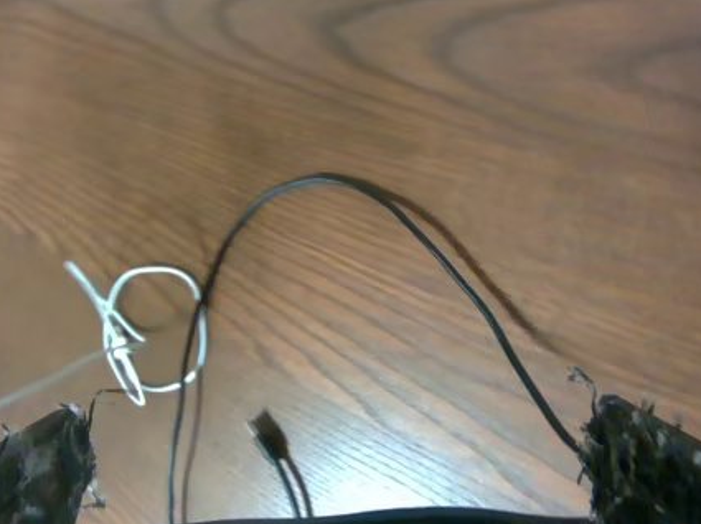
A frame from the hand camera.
(1) Left/right offset of the black plug seen at (264, 432) with respect to the end effector? In centimetres, please. Round it. Don't use digits.
Solution: Four centimetres to the left
(2) After a 12 centimetres push forward along its pointing axis, is the end effector still shy of the black plug seen at (264, 432)?
Solution: Yes
